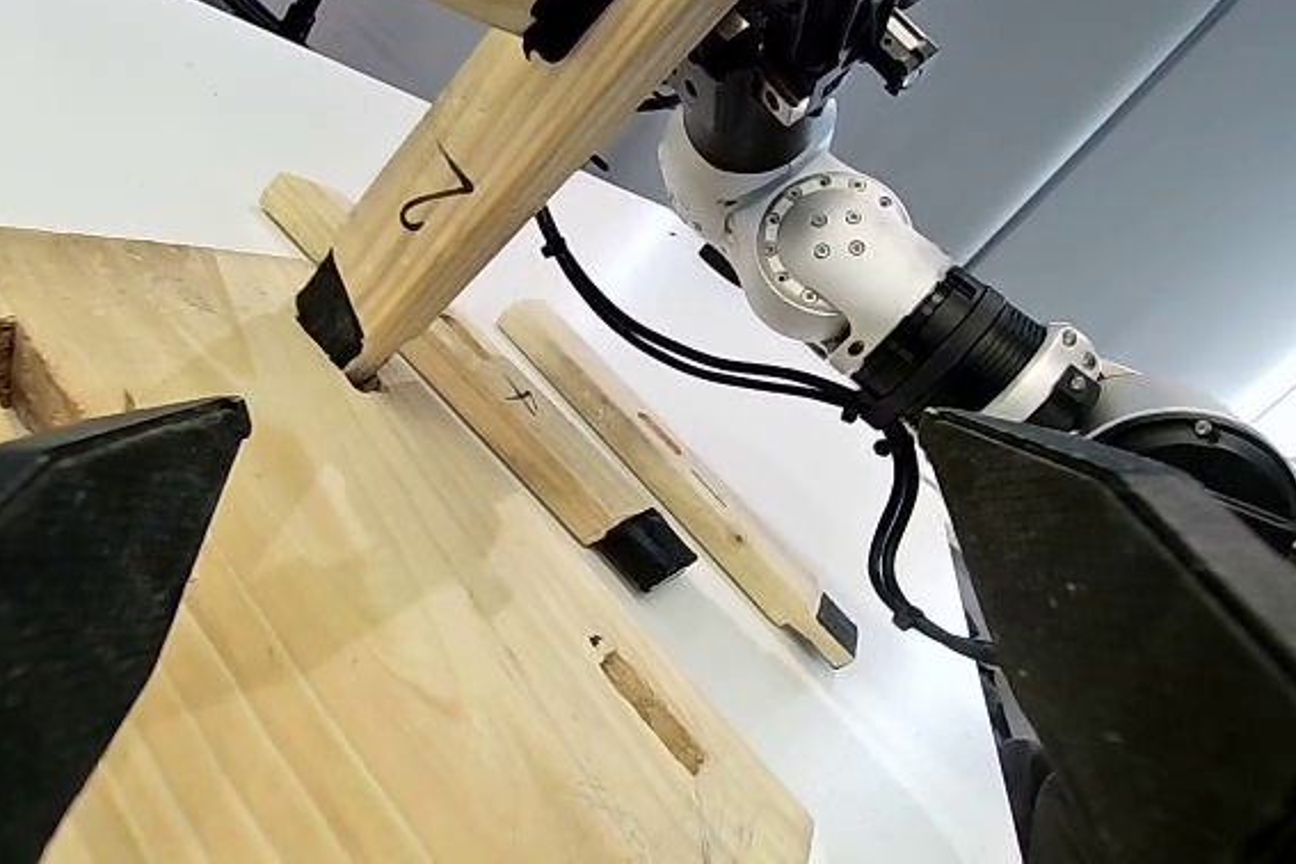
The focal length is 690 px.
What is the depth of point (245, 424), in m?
0.09
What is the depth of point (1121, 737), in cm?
6.1
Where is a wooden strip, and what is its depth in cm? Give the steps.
Pixel: (696, 497)
Edge pixels: (517, 304), (849, 660)
Apparent span = √((849 − 517)² + (660 − 304)²) = 487 px
Physical span ≈ 24.2 cm
Depth = focal length × physical span / apparent span = 690 × 24.2 / 487 = 34.3 cm
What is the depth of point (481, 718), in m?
0.15
